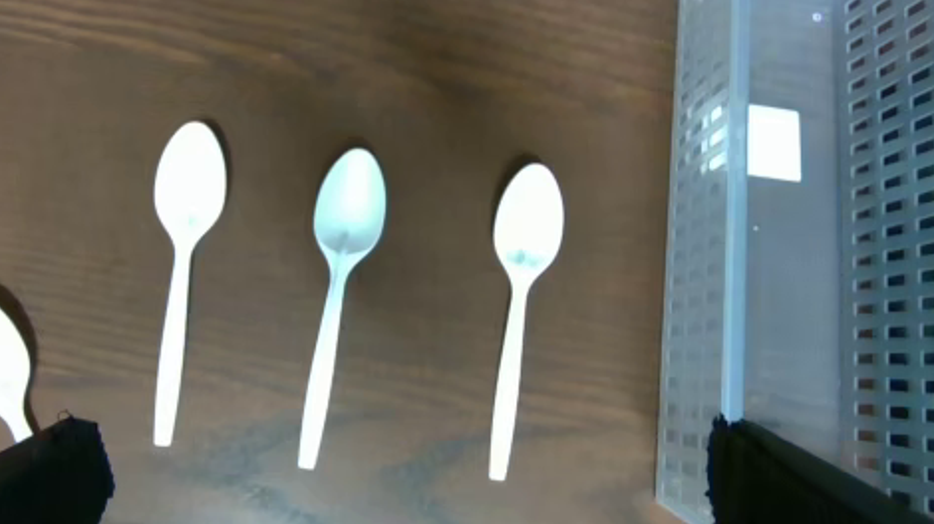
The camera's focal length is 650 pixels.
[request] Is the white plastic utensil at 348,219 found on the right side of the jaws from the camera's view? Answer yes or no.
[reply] no
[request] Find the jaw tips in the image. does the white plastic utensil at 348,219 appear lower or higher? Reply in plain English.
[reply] The white plastic utensil at 348,219 is higher in the image.
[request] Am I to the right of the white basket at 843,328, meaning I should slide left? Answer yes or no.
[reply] no
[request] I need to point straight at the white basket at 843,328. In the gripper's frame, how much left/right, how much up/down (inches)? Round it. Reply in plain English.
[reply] To center the white basket at 843,328 on the tool axis, the gripper moves 10 in to the right and 5 in down.
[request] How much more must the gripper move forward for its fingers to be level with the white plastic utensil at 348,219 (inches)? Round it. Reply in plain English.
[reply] About 9 in.
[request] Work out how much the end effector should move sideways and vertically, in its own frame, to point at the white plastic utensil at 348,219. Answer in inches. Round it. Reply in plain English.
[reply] Go 1 in to the left and 3 in down.
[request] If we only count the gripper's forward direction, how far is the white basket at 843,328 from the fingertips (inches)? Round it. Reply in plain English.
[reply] Looks like 9 in.
